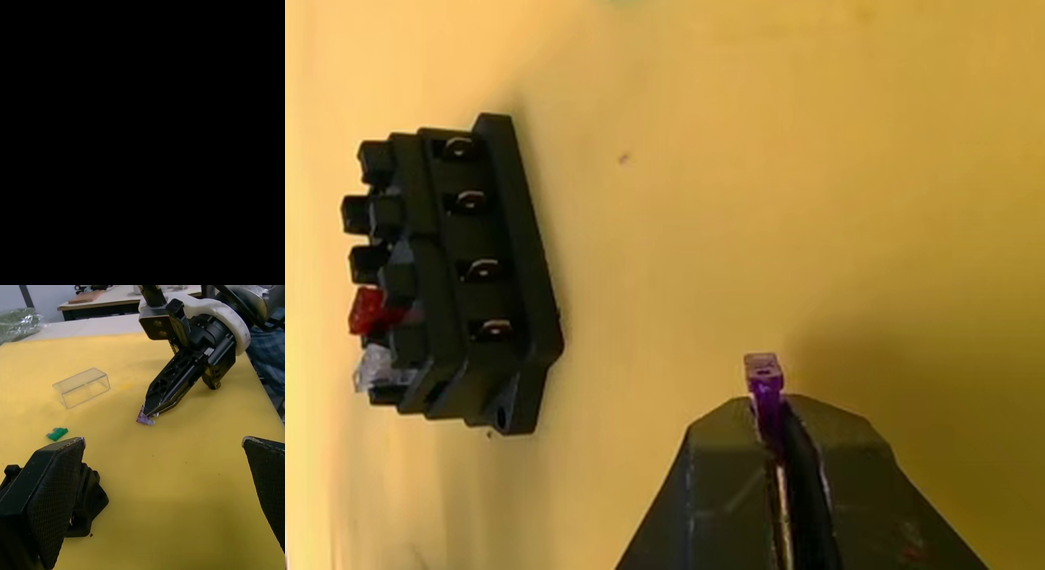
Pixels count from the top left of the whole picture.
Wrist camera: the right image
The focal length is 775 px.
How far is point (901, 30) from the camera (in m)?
0.097
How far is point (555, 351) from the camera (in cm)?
17.7
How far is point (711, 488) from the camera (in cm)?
7.1
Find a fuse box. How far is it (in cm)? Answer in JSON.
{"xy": [453, 279], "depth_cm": 17.5}
